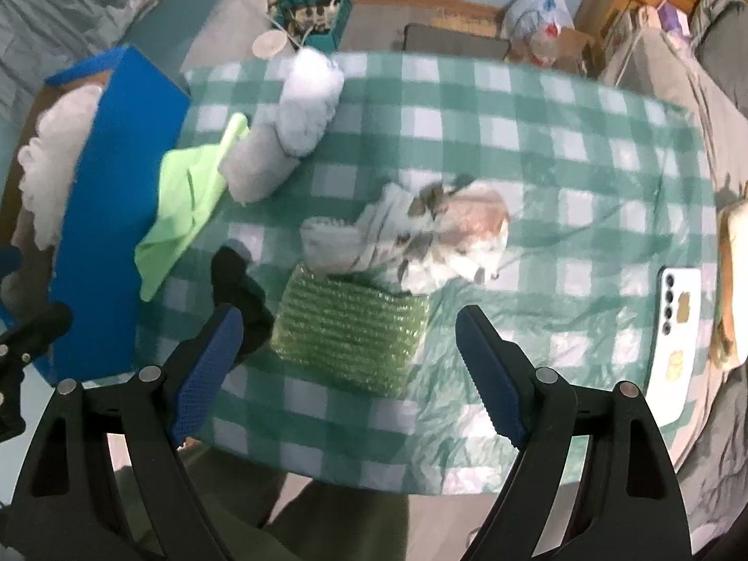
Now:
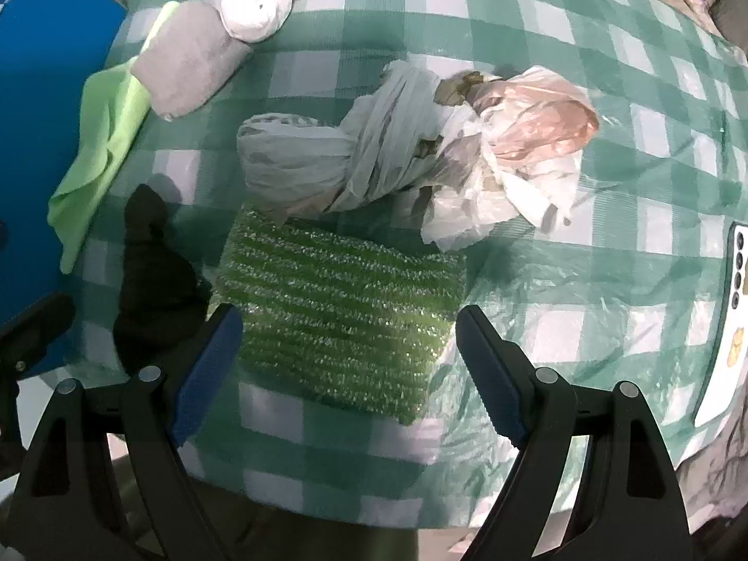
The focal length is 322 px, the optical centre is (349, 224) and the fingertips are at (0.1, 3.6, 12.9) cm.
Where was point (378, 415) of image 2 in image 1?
[374, 394]
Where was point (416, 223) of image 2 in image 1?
[399, 278]
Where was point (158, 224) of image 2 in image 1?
[240, 273]
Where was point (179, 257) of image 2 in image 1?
[255, 295]
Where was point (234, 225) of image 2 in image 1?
[291, 277]
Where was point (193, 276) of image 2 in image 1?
[259, 307]
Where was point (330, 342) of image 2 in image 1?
[347, 346]
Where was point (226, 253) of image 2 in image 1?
[286, 294]
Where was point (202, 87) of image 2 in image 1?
[268, 186]
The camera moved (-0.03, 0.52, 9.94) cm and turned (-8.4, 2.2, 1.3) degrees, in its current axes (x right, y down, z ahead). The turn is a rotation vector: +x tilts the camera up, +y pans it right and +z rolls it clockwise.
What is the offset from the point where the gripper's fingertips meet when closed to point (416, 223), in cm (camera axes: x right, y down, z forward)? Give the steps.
Same point in image 1: (399, 278)
Lens distortion: too large to triangulate
Depth ≈ 13.8 cm
Right of the camera = (x - centre x) * depth / focal length = (416 - 349) * 13.8 / 322 = 2.9 cm
Down from the camera = (y - centre y) * depth / focal length = (223 - 224) * 13.8 / 322 = 0.0 cm
Offset = (right, down, depth) - fingertips = (2.9, 0.0, 13.8) - (0.1, 3.6, 12.9) = (2.8, -3.6, 0.9) cm
Would the fingertips close on that exact spot? no
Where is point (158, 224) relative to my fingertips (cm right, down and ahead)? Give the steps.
Same point in image 1: (240, 273)
Lens distortion: too large to triangulate
Depth ≈ 13.5 cm
Right of the camera ≈ -9.2 cm
Down from the camera ≈ 0.0 cm
Offset = (right, down, depth) - fingertips = (-9.2, 0.0, 13.5) - (0.1, 3.6, 12.9) = (-9.3, -3.6, 0.6) cm
Would the fingertips close on that exact spot? no
